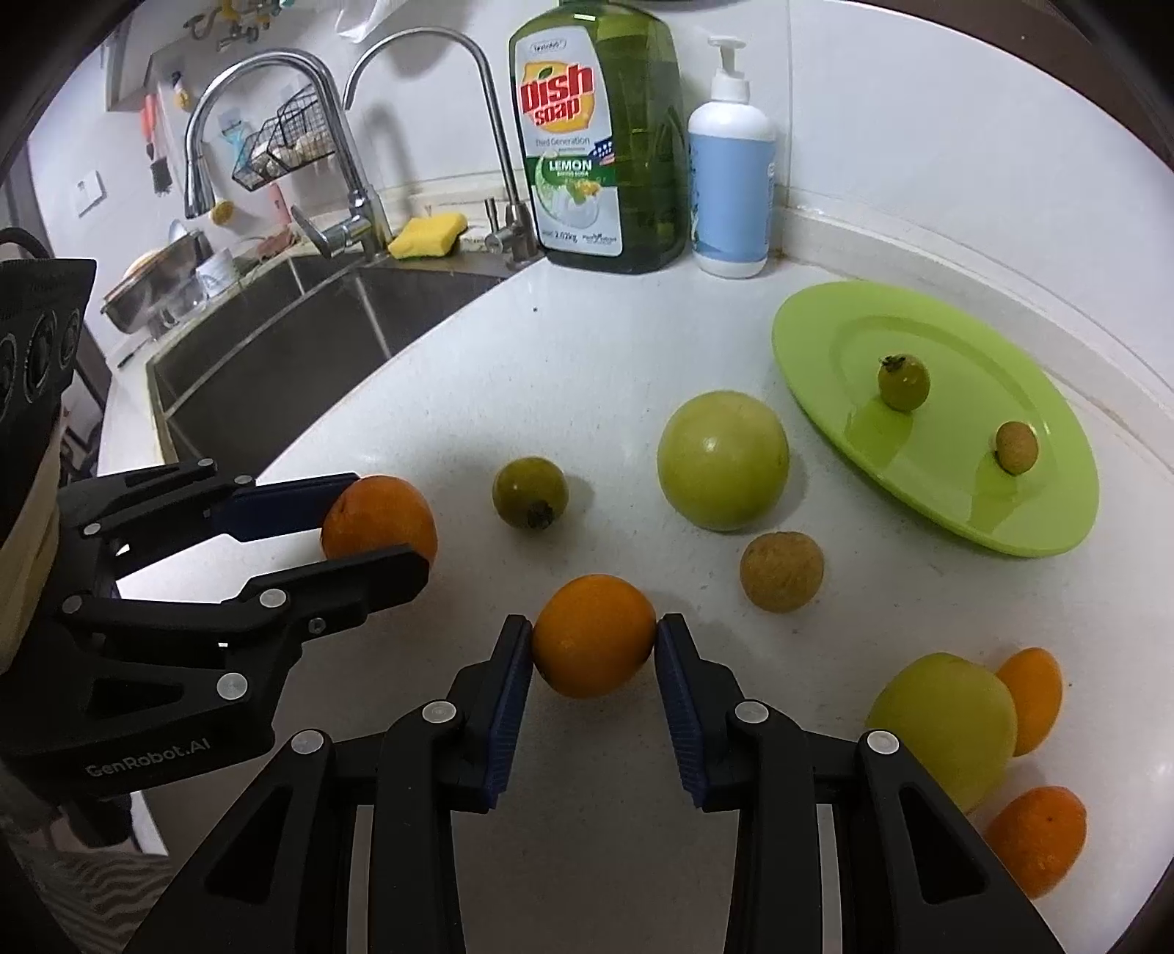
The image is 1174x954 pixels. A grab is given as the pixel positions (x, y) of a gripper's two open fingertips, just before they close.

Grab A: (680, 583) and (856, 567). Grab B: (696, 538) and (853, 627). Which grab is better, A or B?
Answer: A

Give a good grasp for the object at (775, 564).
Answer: [[677, 616], [856, 550]]

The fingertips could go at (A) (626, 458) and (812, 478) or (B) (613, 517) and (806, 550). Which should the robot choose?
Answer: A

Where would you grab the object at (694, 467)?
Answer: [[630, 467], [808, 498]]

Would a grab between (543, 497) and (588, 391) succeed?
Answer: No

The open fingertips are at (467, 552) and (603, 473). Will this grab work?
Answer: Yes

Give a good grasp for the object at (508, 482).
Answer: [[473, 531], [595, 489]]

